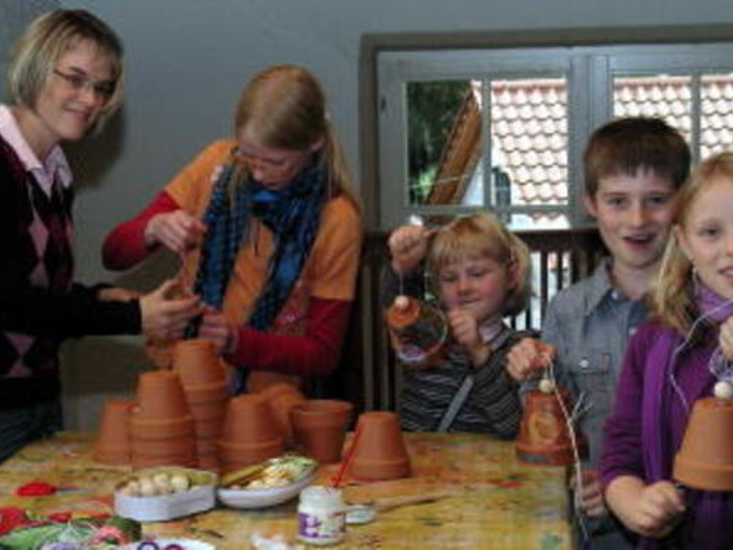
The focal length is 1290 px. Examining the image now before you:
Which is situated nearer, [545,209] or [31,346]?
[31,346]

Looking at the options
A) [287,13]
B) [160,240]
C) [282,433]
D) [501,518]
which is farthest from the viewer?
[287,13]

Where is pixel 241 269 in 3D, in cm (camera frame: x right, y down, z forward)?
(-27, -1, 278)

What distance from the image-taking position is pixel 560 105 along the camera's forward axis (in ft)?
14.6

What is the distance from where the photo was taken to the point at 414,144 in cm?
451

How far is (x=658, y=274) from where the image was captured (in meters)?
2.23

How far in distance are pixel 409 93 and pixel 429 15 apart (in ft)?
0.97

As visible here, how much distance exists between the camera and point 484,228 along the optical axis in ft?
8.48

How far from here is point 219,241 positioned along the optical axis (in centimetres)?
277

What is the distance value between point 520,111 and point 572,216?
407mm

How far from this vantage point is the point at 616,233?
2370mm

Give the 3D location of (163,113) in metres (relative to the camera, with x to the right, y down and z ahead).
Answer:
(-0.69, -0.55, 4.44)

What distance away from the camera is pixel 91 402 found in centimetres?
458

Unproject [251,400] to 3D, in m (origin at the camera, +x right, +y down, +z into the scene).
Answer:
(-0.18, 0.20, 2.09)

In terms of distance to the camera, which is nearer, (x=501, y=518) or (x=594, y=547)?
(x=501, y=518)

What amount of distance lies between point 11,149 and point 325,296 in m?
0.72

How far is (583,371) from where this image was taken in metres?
2.42

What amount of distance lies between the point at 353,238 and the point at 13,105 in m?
0.74

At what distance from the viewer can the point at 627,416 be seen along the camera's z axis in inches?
79.3

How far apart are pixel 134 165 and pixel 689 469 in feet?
10.2

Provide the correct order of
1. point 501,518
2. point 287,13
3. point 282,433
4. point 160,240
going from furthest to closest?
point 287,13 → point 160,240 → point 282,433 → point 501,518

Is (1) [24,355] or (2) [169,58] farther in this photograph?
(2) [169,58]

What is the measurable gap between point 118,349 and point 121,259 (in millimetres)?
1799
